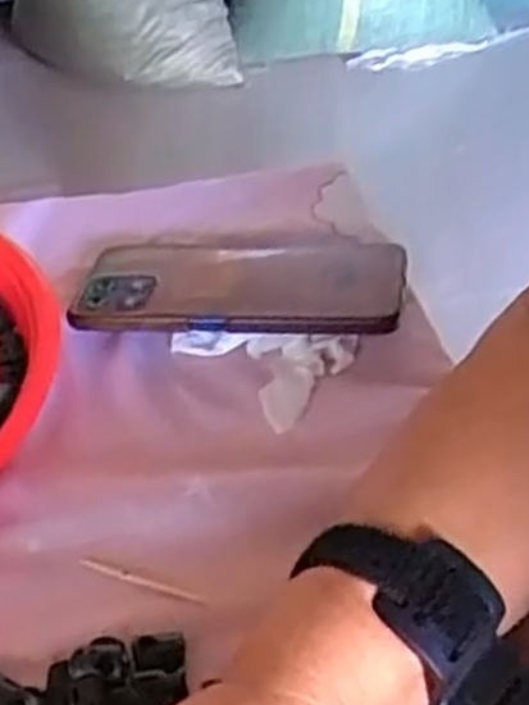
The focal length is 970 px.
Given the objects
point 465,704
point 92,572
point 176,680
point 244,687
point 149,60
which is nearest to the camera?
point 244,687

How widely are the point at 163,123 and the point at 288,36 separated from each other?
262mm

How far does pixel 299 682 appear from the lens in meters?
0.259

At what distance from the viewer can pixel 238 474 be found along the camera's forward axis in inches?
16.25

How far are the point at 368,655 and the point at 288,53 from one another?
61.23 inches

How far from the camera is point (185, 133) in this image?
1749 millimetres

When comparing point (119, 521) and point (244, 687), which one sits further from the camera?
point (119, 521)

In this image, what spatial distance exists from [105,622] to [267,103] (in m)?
1.503

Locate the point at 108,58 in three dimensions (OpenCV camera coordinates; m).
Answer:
(-0.262, -0.491, 1.625)

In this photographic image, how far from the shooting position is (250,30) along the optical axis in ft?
5.574

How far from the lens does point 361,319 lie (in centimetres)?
45.1

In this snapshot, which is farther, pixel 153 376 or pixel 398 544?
pixel 153 376

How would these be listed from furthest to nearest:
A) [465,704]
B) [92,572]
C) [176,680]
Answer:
[92,572]
[176,680]
[465,704]

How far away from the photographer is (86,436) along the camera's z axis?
434mm

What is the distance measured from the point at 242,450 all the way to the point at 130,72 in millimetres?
1353

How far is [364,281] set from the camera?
476mm

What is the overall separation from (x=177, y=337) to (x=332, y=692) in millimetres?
242

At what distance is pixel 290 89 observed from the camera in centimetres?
174.5

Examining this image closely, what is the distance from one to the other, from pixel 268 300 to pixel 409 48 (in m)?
1.347

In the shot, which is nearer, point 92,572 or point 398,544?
point 398,544

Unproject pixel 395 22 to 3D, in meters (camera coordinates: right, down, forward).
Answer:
(0.216, -0.549, 1.659)

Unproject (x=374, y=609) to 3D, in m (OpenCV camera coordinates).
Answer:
(0.033, 0.076, 0.286)

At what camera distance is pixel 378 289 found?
1.535 feet
